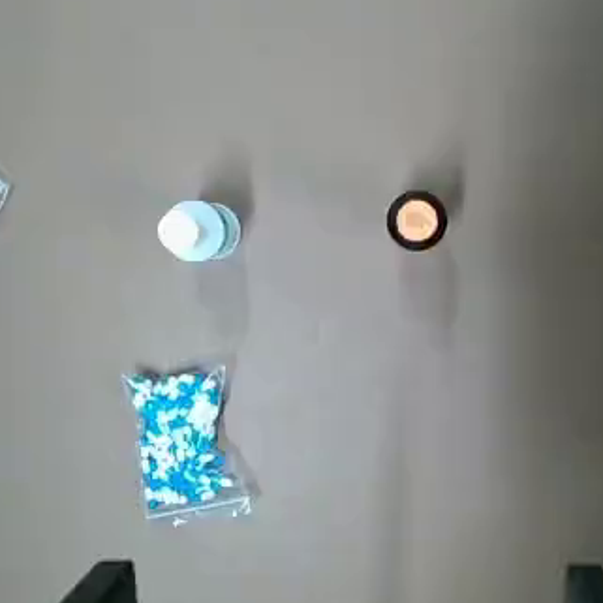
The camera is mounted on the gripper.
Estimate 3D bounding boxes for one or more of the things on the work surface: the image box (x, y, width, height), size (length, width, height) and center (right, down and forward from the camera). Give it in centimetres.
1. white capped bottle: [158, 201, 82, 62], [4.2, 3.9, 10.0], [-7.4, -5.3, 57.8] cm
2. blue white capsule bag: [124, 366, 128, 158], [13.1, 8.9, 1.7], [-9.8, 12.6, 64.1] cm

